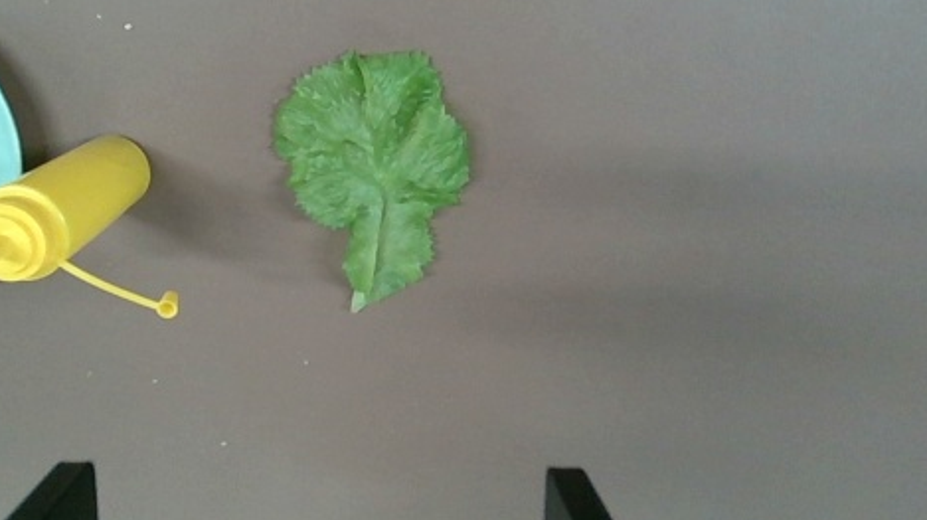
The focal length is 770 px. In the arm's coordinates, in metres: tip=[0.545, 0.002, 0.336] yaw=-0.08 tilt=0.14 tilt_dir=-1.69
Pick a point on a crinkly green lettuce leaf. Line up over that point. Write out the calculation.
Crinkly green lettuce leaf: at (366, 135)
Where the gripper would land: (358, 171)
Error right in the picture ~ 0.005 m
Error up in the picture ~ 0.021 m
Picture right, in the arm's axes = (cos(yaw), sin(yaw)) = (cos(-0.08), sin(-0.08)) = (0.997, -0.080)
Picture up, in the arm's axes = (-sin(yaw), cos(yaw)) = (0.080, 0.997)
Move = error right * picture right + error up * picture up = 0.005 * (0.997, -0.080) + 0.021 * (0.080, 0.997) = (0.007, 0.021) m
Target = tip + move = (0.545, 0.002) + (0.007, 0.021) = (0.552, 0.023) m
Length of the move = sqrt(0.007**2 + 0.021**2) = 0.022 m
Lined up to begin with (within 0.02 m)? 0.022 >= 0.02, so no
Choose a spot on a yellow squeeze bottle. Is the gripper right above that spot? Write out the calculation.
Yellow squeeze bottle: at (28, 224)
Where the gripper would land: (358, 171)
Error right in the picture ~ -0.148 m
Error up in the picture ~ 0.004 m
Picture right, in the arm's axes = (cos(yaw), sin(yaw)) = (cos(-0.08), sin(-0.08)) = (0.997, -0.080)
Picture up, in the arm's axes = (-sin(yaw), cos(yaw)) = (0.080, 0.997)
Move = error right * picture right + error up * picture up = -0.148 * (0.997, -0.080) + 0.004 * (0.080, 0.997) = (-0.147, 0.016) m
Target = tip + move = (0.545, 0.002) + (-0.147, 0.016) = (0.398, 0.018) m
Length of the move = sqrt((-0.147)**2 + 0.016**2) = 0.148 m
Lined up (within 0.02 m)? 0.148 >= 0.02, so no
